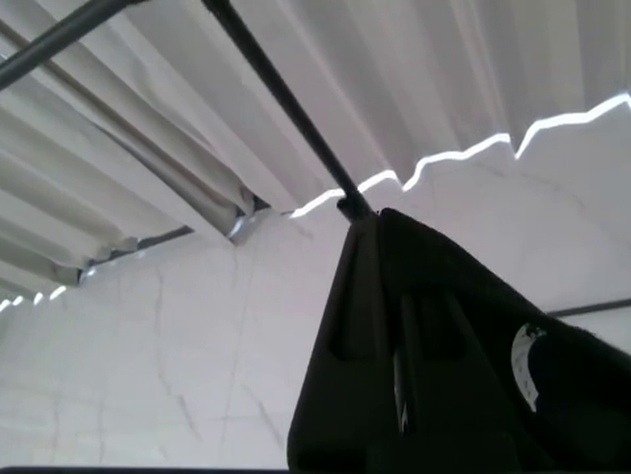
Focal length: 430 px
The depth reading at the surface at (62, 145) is 1.60 m.
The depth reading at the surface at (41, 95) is 1.41 m.
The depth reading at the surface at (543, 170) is 1.34 m.
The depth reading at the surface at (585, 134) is 1.31 m.
